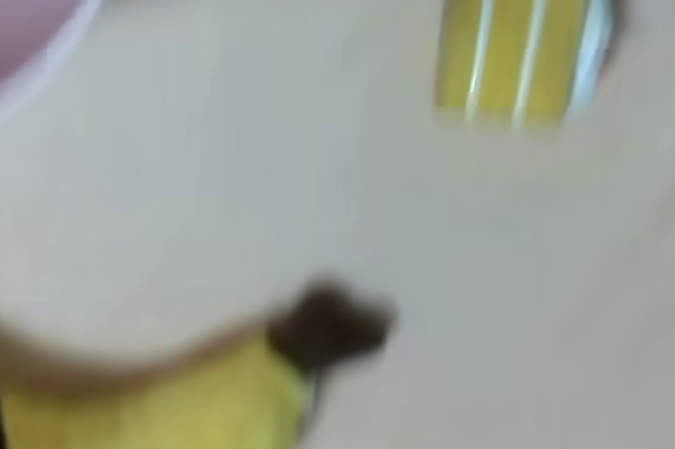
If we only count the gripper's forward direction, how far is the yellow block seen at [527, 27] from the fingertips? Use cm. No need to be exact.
15
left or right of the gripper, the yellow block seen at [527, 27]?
right
